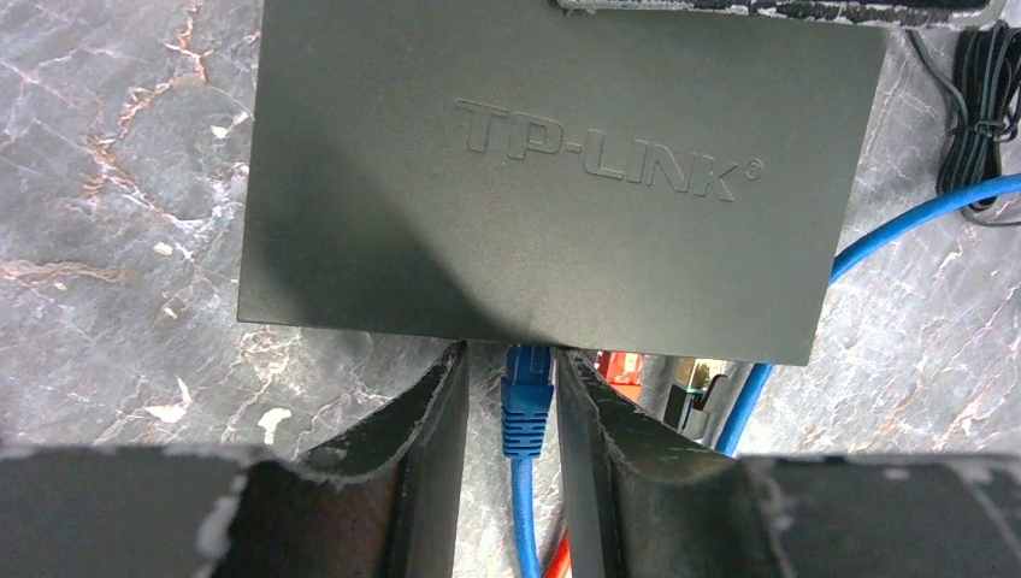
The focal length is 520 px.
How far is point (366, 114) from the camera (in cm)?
11.0
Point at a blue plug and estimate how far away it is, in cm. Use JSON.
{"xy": [526, 403], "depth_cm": 14.1}
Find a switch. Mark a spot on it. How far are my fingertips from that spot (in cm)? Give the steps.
Where the fingertips would meet: at (512, 355), depth ≈ 14.9 cm
Switch: at (554, 181), depth ≈ 12.3 cm
Ahead = object depth - fingertip depth = 12.3 - 14.9 = -2.6 cm
Right of the fingertips ≈ 1.0 cm
Down from the fingertips ≈ -4.4 cm
Straight-line distance = sqrt(ahead^2 + right^2 + down^2) = sqrt((-2.6)^2 + 1.0^2 + (-4.4)^2) = 5.2 cm
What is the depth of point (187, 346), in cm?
13.1
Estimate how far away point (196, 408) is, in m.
0.135
